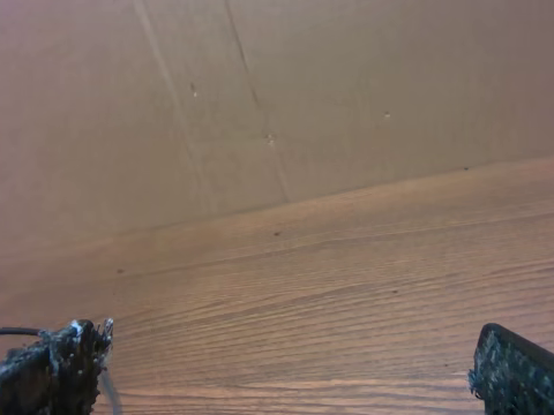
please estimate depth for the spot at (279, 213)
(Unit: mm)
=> Close to 632 millimeters.
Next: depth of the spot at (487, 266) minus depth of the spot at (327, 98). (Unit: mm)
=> Close to -206 millimeters.
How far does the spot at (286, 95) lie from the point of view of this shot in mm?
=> Maybe 586 millimeters.
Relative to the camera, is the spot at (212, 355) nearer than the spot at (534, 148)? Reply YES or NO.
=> YES.
